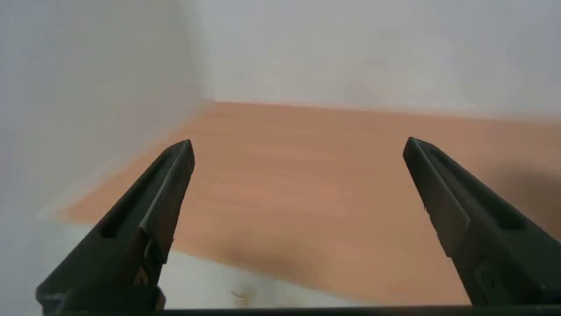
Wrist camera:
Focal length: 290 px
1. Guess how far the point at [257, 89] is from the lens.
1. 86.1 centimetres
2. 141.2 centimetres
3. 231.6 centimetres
1.
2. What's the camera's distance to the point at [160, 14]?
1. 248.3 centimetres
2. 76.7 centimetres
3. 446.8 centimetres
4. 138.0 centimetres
2.
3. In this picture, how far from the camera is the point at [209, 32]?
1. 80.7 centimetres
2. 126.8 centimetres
1.
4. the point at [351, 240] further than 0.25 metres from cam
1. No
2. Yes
2.
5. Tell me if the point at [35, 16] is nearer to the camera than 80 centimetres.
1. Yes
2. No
1.
